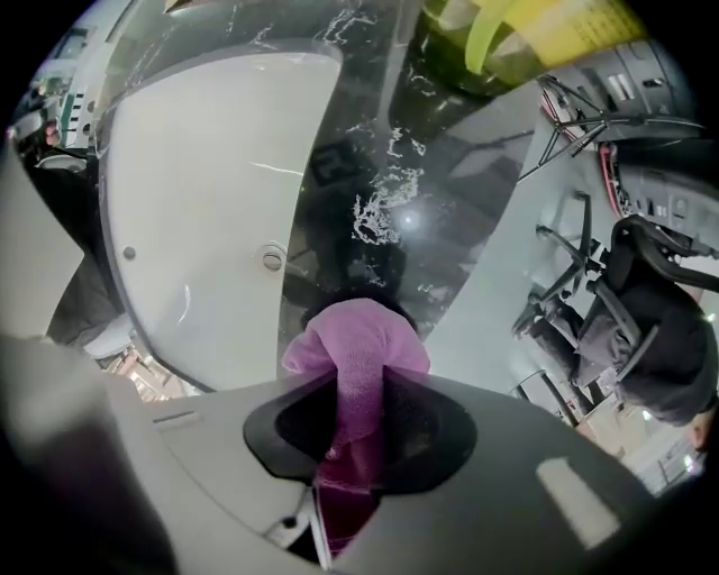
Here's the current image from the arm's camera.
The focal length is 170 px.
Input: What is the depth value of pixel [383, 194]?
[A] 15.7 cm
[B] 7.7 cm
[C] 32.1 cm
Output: [B]
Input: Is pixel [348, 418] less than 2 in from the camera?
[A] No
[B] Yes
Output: [A]
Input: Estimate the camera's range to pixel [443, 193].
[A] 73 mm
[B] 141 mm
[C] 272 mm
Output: [A]
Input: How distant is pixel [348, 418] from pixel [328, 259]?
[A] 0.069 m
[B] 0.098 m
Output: [B]
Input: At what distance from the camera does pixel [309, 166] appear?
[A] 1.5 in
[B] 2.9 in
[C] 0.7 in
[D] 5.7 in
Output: [B]
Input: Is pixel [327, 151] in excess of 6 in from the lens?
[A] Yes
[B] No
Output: [B]
